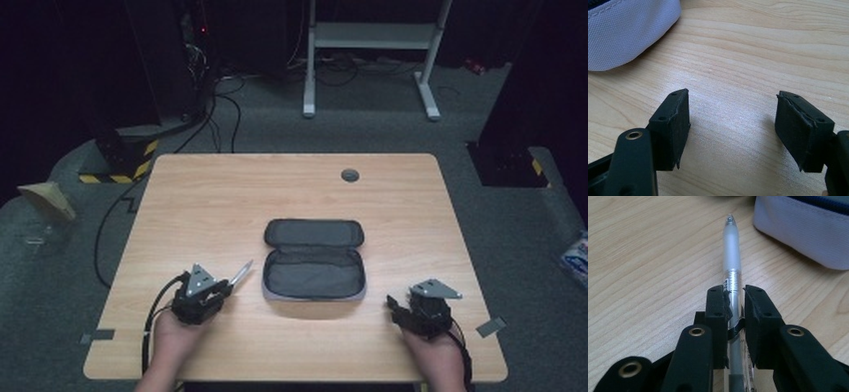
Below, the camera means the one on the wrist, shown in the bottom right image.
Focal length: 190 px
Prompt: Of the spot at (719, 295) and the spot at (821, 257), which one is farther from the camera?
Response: the spot at (821, 257)

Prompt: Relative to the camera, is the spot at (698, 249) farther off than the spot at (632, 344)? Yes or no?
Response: yes

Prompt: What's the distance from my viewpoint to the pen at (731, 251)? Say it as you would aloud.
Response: twelve centimetres

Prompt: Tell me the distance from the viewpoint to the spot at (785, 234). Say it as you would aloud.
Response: fourteen centimetres

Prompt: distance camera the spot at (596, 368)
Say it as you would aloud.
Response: eleven centimetres

